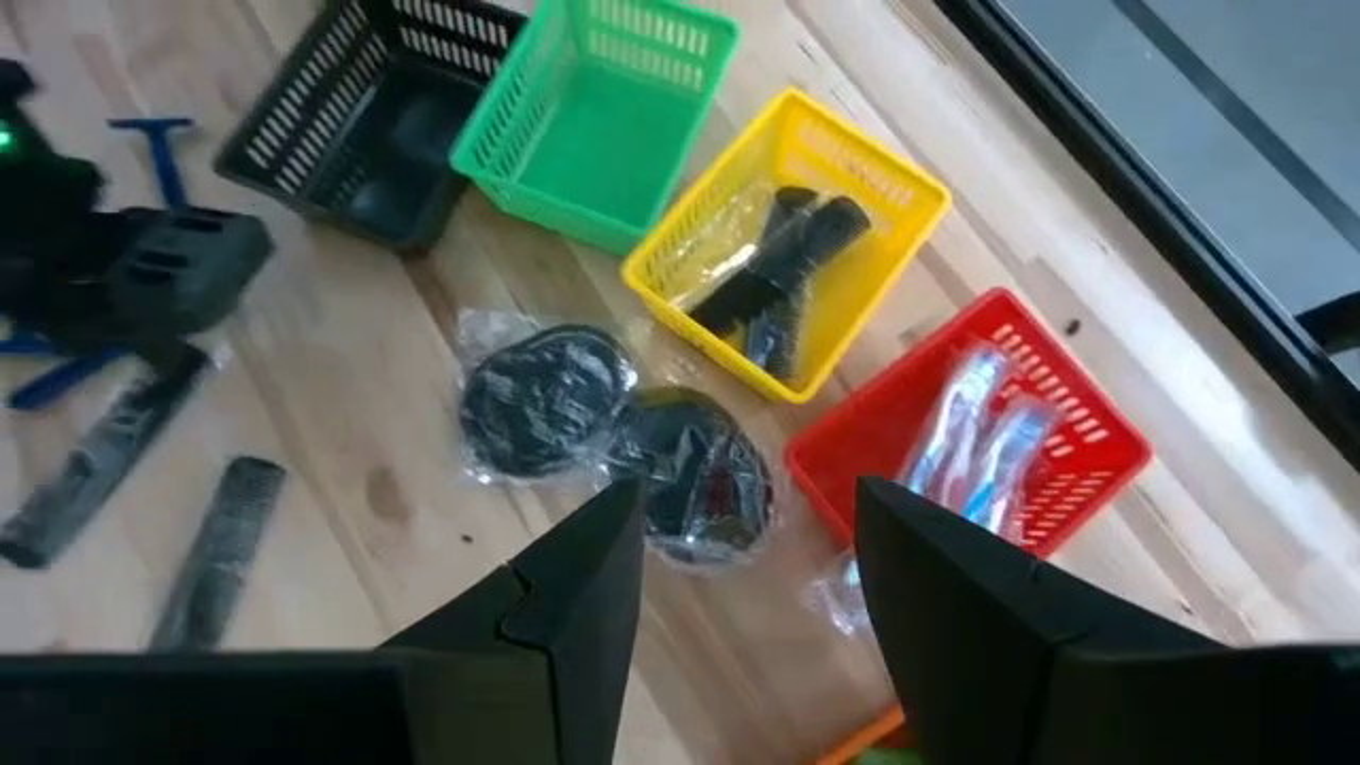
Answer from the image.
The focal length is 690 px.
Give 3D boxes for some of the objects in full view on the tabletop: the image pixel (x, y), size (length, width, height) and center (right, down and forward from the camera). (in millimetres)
yellow plastic basket: [795, 139]; [155, 116, 50]; [57, -70, 385] mm

